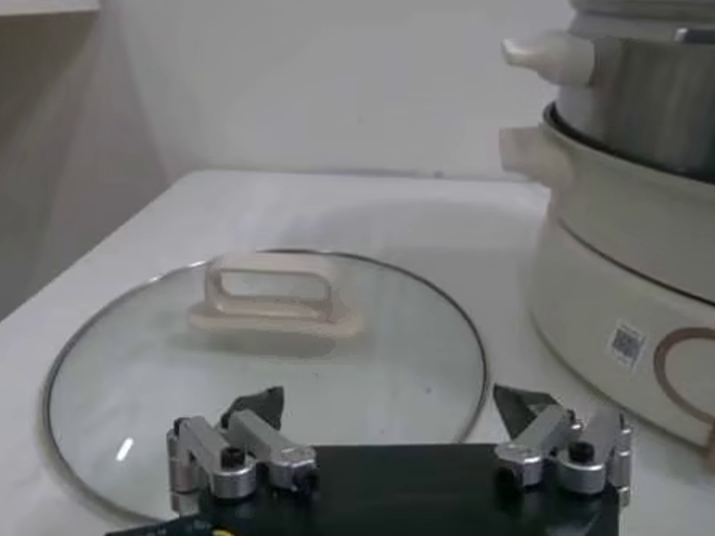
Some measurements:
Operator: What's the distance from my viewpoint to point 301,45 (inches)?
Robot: Around 24.9 inches
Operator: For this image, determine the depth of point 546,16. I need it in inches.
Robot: Around 23.1 inches
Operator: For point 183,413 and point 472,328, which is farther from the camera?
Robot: Point 472,328
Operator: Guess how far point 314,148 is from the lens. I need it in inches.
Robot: Around 27.3 inches
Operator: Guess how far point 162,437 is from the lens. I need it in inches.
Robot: Around 11.8 inches
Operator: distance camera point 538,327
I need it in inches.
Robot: Around 14.9 inches
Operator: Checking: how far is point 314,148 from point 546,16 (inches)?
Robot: Around 12.3 inches
